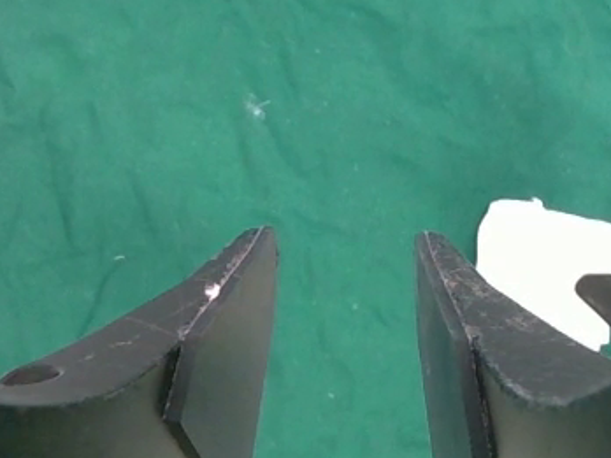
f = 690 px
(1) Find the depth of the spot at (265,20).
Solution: 0.354 m
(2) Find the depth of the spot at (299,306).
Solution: 0.385 m
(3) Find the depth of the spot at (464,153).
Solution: 0.407 m
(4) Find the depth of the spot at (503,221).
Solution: 0.411 m
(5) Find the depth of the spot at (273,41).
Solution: 0.357 m
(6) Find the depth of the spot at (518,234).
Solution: 0.412 m
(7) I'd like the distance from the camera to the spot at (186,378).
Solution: 0.085 m
